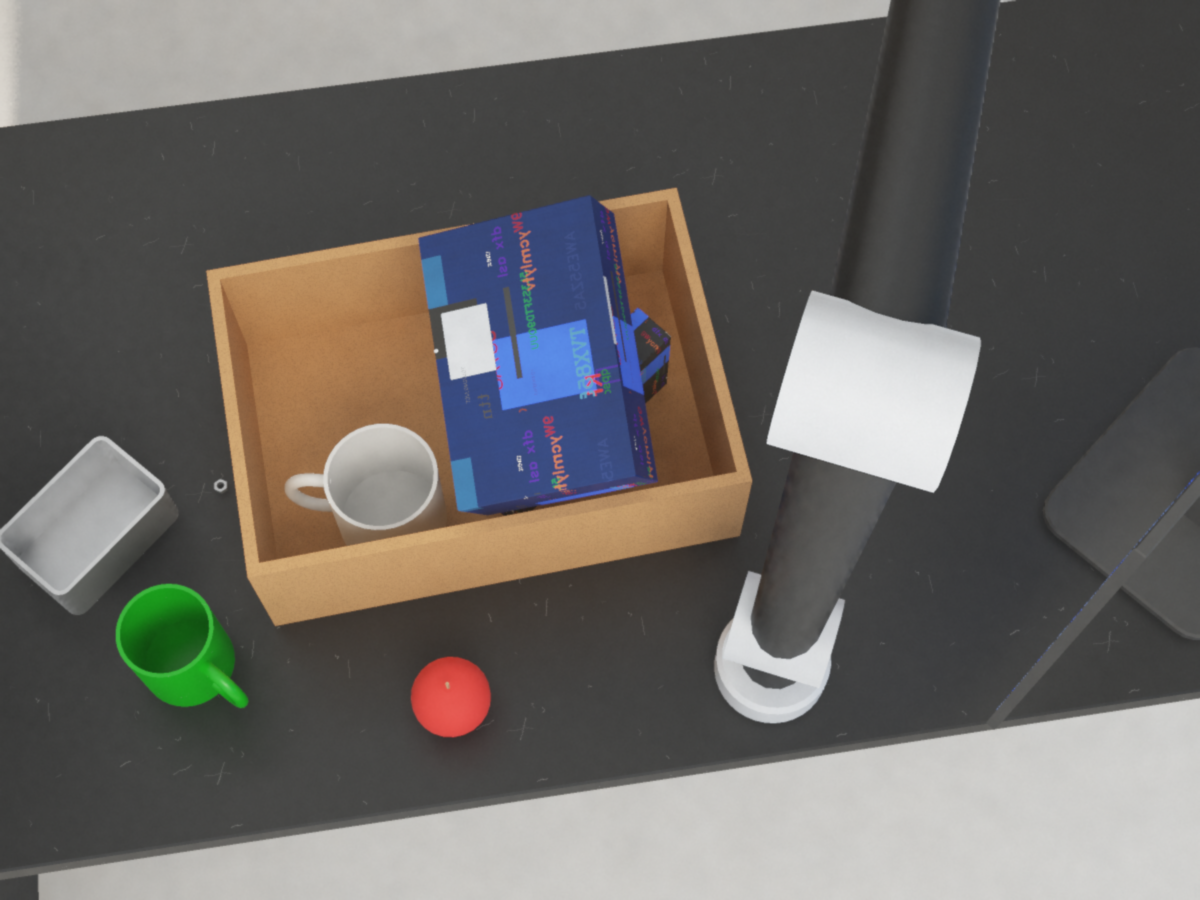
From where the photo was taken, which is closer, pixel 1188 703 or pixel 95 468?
pixel 95 468

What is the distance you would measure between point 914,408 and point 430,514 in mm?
698

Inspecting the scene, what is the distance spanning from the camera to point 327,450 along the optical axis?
1445mm

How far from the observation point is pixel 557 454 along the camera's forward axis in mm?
1263

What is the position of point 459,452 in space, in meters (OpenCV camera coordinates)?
(-0.104, 0.002, 1.287)

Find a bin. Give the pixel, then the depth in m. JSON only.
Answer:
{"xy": [88, 525], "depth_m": 1.419}

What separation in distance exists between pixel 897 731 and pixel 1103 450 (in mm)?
297

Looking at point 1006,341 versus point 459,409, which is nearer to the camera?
point 459,409

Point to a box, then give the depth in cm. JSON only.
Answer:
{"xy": [536, 358], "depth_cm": 127.5}

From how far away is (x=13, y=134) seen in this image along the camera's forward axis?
5.140ft

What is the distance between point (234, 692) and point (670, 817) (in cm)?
84.0

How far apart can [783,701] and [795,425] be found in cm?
64.9

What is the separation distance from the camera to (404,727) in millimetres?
1358

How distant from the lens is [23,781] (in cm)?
134.0

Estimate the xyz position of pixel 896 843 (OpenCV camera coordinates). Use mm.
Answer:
(342, 454, 2012)

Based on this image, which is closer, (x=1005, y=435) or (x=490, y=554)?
(x=490, y=554)

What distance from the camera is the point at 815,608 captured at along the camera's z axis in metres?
1.069

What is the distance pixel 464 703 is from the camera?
1312 mm

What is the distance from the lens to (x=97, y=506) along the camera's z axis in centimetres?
142.5
